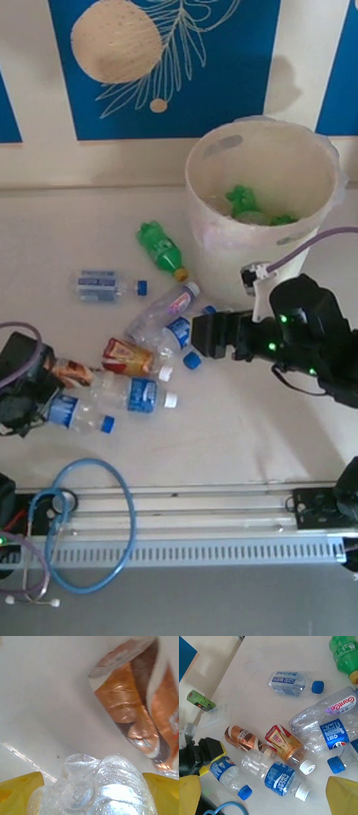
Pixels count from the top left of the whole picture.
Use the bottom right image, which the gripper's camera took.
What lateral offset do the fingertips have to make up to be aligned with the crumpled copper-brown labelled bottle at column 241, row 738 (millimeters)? 60 mm left.
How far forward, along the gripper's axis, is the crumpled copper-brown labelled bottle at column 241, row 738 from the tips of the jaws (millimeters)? Approx. 308 mm.
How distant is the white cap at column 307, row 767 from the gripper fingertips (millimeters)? Approx. 250 mm.
